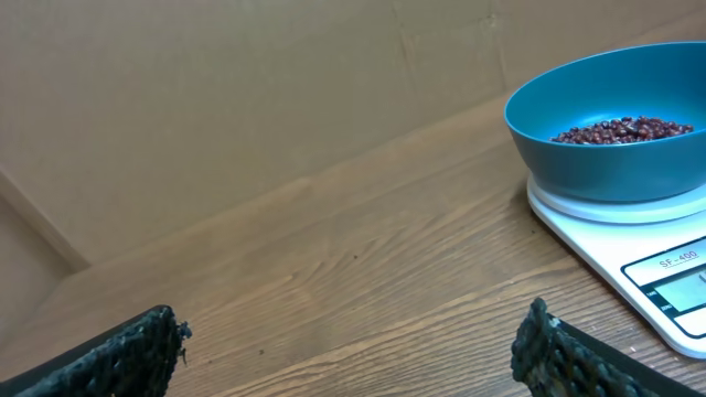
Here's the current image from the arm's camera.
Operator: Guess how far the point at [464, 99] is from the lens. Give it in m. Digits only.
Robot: 0.608
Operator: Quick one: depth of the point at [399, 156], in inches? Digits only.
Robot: 21.7
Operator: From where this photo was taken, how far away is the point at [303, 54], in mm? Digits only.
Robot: 542
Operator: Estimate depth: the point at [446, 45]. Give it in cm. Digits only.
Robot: 56.5
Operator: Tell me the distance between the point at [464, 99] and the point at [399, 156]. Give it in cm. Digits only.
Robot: 16.7
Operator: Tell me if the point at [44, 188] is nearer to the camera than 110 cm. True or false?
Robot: True
